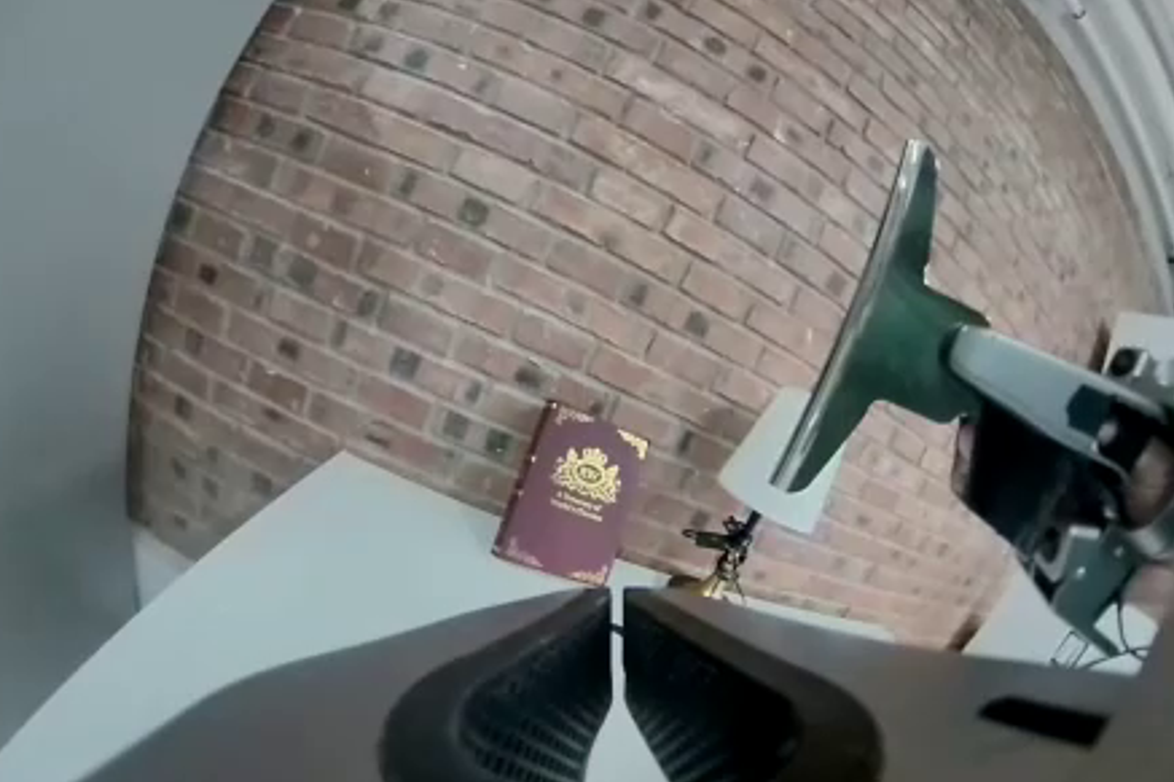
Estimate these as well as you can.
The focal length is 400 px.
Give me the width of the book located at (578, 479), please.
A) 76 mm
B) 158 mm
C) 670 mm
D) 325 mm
B
